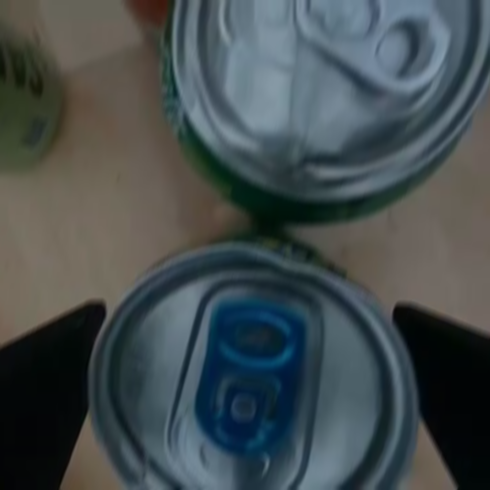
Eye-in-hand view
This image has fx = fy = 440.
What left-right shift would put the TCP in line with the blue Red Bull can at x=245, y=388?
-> left: 0.5 cm
